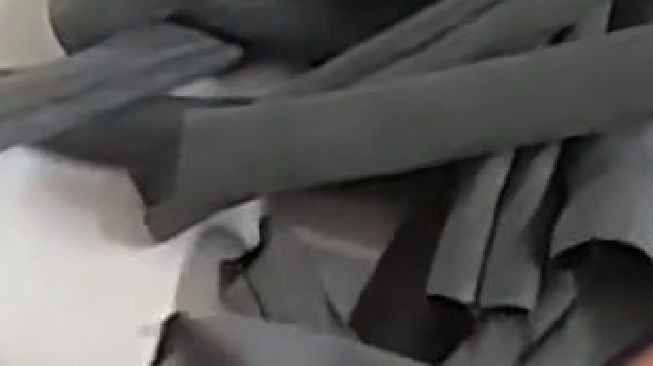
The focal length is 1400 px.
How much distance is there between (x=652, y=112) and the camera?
0.468m

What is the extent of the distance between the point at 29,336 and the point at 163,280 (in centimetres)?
5.4

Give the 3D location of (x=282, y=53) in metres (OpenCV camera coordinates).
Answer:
(-0.019, -0.054, 0.590)

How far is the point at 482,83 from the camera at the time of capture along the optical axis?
491 millimetres

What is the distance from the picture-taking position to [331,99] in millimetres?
505

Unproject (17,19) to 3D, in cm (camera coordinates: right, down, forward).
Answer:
(-13.4, -7.1, 61.4)

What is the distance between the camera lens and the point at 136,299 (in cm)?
51.5

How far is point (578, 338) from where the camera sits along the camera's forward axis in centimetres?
45.7

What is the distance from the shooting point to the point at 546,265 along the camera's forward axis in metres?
0.466

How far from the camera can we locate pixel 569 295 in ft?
1.534

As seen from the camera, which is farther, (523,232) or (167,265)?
(167,265)

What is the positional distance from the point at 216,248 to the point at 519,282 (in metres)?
0.127

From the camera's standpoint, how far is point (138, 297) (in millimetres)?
515

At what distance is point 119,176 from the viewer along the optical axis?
0.551 meters

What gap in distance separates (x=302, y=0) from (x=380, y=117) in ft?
0.316

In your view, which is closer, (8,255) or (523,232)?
(523,232)

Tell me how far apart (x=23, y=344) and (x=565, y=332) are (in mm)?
192

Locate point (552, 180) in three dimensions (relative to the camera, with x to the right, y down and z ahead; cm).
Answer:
(7.6, -0.1, 47.8)

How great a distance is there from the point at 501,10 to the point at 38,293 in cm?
20.0

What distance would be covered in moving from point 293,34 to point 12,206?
13.6 cm
